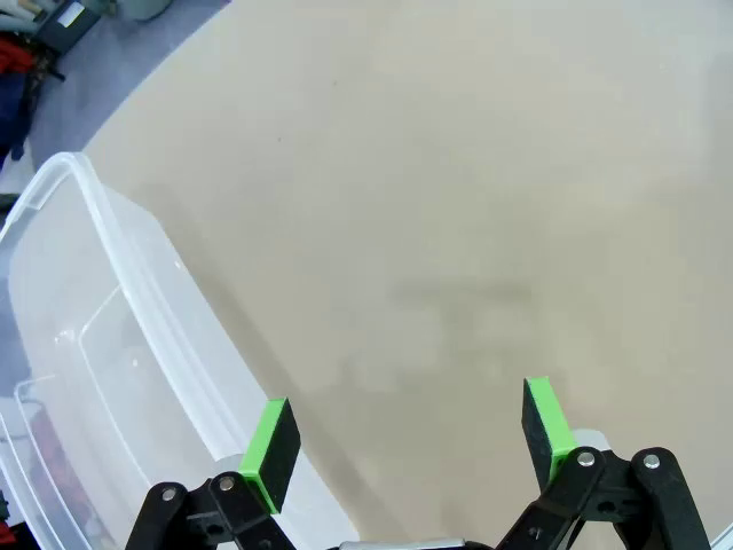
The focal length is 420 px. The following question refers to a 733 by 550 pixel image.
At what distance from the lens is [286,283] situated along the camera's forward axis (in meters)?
0.27

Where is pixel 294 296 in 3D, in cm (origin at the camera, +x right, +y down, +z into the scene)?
(-4.6, 1.0, 26.7)

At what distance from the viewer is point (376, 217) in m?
0.26

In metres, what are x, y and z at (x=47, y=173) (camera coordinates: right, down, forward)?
(-0.204, -0.069, 0.204)

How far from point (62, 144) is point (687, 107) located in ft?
7.80

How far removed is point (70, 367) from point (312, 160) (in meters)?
0.29

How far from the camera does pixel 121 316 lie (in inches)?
11.83

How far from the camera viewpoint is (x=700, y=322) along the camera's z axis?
0.673ft

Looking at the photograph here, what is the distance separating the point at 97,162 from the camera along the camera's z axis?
1.078 ft

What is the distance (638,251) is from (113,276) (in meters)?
0.39

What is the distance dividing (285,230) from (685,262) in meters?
0.27

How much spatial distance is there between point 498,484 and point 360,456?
8.8 cm

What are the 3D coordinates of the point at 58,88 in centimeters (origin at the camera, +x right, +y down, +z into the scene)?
(-178.8, -111.8, 175.4)

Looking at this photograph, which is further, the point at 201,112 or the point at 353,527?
the point at 201,112

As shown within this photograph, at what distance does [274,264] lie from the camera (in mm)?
272

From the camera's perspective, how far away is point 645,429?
0.680 ft

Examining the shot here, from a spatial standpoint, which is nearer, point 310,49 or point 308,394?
point 308,394

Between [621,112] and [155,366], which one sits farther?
[155,366]

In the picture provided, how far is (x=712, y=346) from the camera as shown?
20.1 cm

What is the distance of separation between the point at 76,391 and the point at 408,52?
402 mm

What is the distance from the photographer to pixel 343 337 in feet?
0.84
